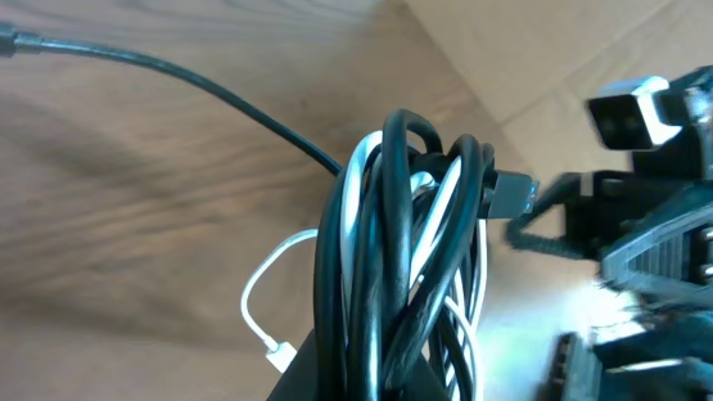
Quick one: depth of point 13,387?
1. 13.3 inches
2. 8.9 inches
2
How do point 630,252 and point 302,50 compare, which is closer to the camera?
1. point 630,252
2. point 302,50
1
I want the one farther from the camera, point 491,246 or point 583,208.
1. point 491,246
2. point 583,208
1
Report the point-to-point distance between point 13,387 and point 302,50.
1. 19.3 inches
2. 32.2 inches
1
